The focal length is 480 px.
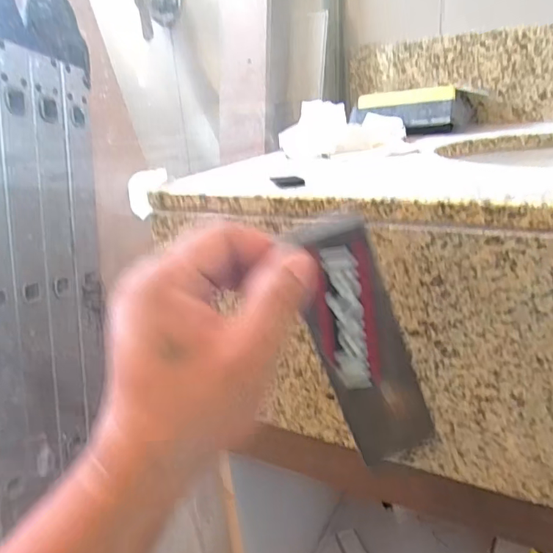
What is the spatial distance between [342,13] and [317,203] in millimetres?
710

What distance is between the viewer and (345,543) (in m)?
0.928

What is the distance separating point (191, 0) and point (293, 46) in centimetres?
31.8

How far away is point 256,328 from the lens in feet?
0.622

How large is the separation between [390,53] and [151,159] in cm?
59.8

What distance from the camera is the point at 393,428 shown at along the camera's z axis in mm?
248

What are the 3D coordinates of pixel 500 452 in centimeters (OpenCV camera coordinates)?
(18.7, 14.7, 40.3)

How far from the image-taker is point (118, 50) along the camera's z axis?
105.2cm

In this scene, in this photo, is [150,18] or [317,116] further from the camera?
[150,18]

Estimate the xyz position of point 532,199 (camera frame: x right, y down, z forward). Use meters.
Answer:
(0.176, -0.053, 0.331)

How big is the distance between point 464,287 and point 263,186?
0.662 feet

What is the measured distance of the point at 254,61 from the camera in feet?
2.930

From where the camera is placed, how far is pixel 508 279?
352 mm

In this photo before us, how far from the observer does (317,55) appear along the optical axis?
2.940 feet

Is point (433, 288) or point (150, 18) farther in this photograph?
point (150, 18)

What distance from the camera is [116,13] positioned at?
40.12 inches

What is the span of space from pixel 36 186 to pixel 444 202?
642 millimetres

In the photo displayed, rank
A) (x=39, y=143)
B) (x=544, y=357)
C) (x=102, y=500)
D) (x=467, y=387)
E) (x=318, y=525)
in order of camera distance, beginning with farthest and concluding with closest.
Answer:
1. (x=318, y=525)
2. (x=39, y=143)
3. (x=467, y=387)
4. (x=544, y=357)
5. (x=102, y=500)

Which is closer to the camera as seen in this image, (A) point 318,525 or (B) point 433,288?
(B) point 433,288

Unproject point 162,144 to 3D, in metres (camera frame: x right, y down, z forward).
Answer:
(-0.279, -0.322, 1.177)

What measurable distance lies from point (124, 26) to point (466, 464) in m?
1.057

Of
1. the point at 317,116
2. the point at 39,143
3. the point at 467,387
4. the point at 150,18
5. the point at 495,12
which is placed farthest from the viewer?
the point at 150,18

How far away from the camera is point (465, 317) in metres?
0.377
